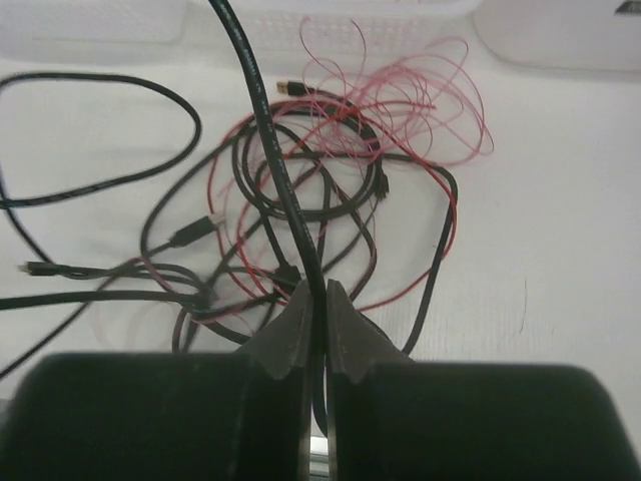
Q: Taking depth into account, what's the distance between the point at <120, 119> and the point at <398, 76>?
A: Approx. 30.7cm
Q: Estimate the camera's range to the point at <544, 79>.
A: Approx. 42.2cm
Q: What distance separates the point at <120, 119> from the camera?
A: Approx. 42.7cm
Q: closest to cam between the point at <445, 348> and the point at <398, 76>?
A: The point at <445, 348>
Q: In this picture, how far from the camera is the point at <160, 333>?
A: Approx. 37.3cm
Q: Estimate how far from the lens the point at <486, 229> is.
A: Approx. 38.7cm
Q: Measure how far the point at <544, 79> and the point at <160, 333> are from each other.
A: Approx. 47.5cm
